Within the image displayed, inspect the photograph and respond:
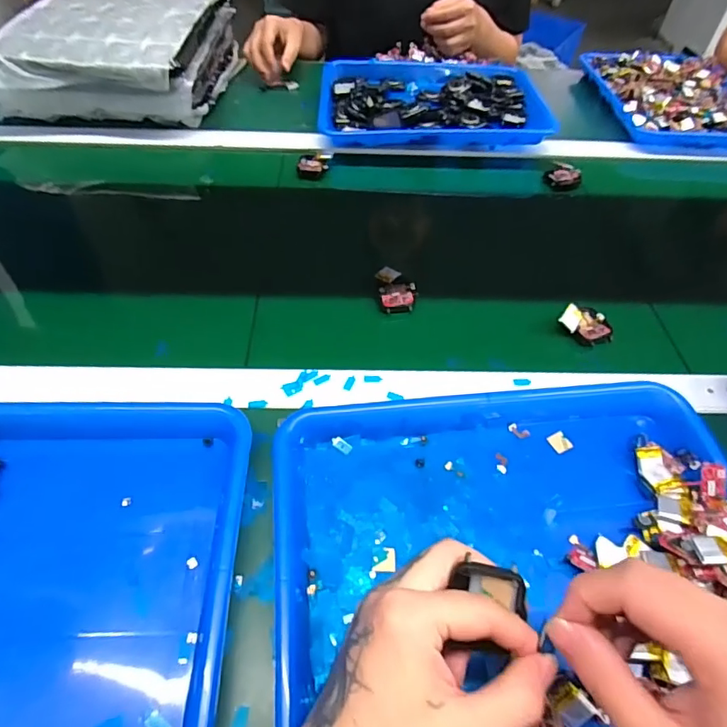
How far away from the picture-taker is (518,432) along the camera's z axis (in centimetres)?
39.6

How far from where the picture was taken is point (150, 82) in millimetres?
625

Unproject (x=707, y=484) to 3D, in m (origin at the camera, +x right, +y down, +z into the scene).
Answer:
(0.251, 0.089, 0.354)

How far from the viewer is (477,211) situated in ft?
3.39

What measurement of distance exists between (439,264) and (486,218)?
14.7 centimetres

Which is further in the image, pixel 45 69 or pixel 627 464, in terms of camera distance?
pixel 45 69

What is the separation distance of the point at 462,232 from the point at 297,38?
0.49 meters

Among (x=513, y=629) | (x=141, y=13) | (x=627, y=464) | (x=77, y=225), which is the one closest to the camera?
(x=513, y=629)

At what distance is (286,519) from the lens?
32.4 centimetres

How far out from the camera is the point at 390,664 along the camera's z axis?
0.20 meters

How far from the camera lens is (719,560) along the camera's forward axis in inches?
11.90

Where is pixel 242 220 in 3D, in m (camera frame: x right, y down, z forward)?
(-0.430, -0.506, 1.721)

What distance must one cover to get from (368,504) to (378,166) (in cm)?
51.0

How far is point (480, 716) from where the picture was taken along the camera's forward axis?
197 mm

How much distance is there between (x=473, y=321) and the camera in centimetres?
49.0

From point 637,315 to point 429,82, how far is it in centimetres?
52.4

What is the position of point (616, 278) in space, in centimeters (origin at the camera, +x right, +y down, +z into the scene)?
(49.2, -16.6, 94.3)

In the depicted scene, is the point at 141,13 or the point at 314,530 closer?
the point at 314,530

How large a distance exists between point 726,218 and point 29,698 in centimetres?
146.2

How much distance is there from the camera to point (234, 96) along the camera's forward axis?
769 millimetres

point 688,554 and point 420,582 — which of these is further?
point 688,554

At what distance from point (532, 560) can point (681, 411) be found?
17.5 cm

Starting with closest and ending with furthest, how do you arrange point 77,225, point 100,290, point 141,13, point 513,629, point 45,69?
point 513,629, point 45,69, point 141,13, point 77,225, point 100,290
